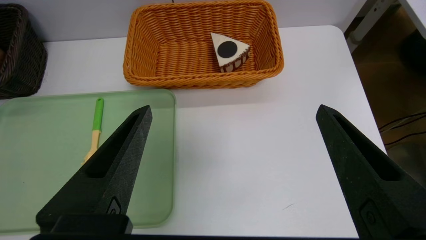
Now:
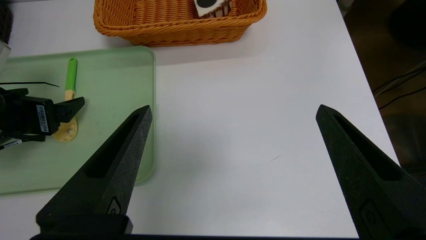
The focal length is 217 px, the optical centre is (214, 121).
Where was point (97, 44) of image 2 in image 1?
[123, 85]
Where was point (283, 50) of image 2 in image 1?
[297, 97]
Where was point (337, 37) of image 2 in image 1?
[350, 85]
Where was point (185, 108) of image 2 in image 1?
[204, 152]
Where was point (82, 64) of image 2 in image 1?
[108, 104]
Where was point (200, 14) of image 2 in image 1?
[220, 64]
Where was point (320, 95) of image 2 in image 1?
hidden
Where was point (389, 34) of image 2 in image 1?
[399, 61]
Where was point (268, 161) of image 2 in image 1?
[281, 209]
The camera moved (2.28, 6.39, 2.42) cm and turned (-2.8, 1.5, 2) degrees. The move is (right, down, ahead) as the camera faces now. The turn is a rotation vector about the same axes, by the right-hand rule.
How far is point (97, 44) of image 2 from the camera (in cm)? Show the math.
In image 1: (123, 85)
Lens distortion: small
With the camera's turn undone = (123, 85) rotated by (2.8, -1.5, -2) degrees = (114, 77)
Parallax in y = 77 − 44 = 33 px
Pixels from centre = 77 − 121 = -44 px
Depth = (focal length × move down − pixels from centre × move ahead) / parallax = (217 × 6.39 − (-44) × 2.42) / 33 = (1386.63 − (-106.48)) / 33 = 1493.11 / 33 = 45.2 cm
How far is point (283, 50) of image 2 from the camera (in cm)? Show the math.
In image 1: (297, 97)
Lens distortion: small
With the camera's turn undone = (297, 97) rotated by (2.8, -1.5, -2) degrees = (290, 84)
Parallax in y = 84 − 50 = 34 px
Pixels from centre = 84 − 121 = -37 px
Depth = (focal length × move down − pixels from centre × move ahead) / parallax = (217 × 6.39 − (-37) × 2.42) / 34 = (1386.63 − (-89.54)) / 34 = 1476.17 / 34 = 43.4 cm
